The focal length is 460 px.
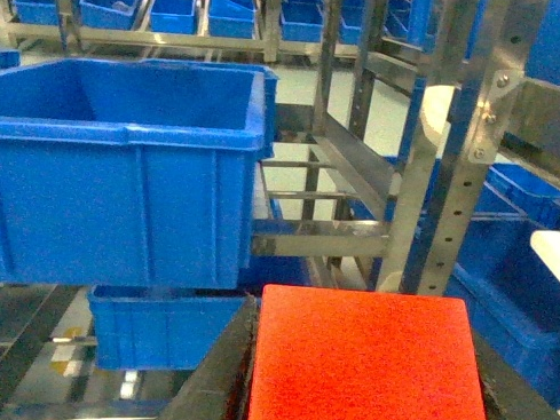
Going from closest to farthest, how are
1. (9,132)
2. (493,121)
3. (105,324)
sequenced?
(9,132) < (493,121) < (105,324)

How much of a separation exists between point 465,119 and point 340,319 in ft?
1.940

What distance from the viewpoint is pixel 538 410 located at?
0.066 metres

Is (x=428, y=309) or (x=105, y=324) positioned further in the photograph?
(x=105, y=324)

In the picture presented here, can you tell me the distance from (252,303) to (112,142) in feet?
1.120

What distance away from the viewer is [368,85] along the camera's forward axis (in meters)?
1.182

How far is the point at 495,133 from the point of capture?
0.597 m

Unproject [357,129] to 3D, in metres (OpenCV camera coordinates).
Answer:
(0.214, -0.218, 1.241)

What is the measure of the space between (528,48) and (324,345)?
0.595 meters

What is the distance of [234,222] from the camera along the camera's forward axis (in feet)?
1.446

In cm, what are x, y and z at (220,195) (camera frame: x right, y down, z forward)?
(-5.4, -1.4, 42.6)

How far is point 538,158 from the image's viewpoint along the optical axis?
1.802 ft

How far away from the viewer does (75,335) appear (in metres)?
1.257

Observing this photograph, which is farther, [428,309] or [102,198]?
[102,198]

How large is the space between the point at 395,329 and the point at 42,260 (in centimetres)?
44.5

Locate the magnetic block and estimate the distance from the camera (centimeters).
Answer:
(367, 395), 6.8 centimeters

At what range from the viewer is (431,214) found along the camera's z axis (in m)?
0.689

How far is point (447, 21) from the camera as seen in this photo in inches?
19.74
